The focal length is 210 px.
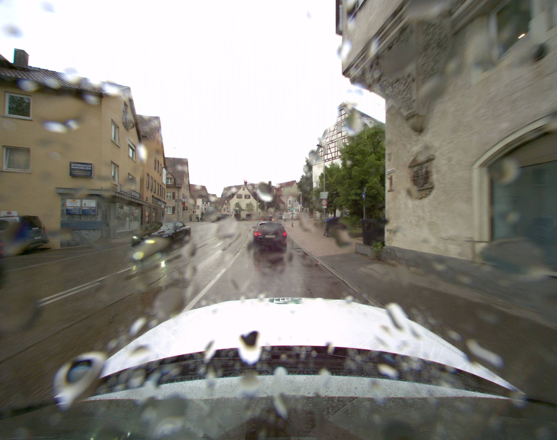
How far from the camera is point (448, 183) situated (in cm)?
462

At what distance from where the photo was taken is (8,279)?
12.6ft

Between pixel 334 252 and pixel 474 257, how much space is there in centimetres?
532

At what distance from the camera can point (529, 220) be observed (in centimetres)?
378

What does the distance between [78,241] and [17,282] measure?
33.3ft

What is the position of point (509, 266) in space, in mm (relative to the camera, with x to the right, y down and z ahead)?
(3842, 793, 3529)

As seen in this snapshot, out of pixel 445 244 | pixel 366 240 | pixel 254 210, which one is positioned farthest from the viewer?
pixel 254 210

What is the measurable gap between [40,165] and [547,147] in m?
19.2

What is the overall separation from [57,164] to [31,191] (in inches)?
72.6

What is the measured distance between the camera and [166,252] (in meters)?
10.7

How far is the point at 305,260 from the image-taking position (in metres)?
7.92

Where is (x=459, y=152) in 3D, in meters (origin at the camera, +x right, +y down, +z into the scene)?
(3.70, -1.36, 4.34)

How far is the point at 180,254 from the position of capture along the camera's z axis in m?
9.22

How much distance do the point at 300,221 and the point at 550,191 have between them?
1264 inches

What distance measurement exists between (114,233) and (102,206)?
264 centimetres

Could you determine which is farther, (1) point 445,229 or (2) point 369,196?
(2) point 369,196

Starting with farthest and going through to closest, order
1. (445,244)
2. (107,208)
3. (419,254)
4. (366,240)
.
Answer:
(107,208) → (366,240) → (419,254) → (445,244)

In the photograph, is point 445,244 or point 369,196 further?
point 369,196

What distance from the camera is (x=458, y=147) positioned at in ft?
14.4

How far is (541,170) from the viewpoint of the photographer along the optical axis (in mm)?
3576

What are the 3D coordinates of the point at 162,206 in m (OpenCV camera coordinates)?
(-16.57, -1.64, 28.86)

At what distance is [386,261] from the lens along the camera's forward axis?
669 cm

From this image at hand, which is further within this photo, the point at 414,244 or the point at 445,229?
the point at 414,244
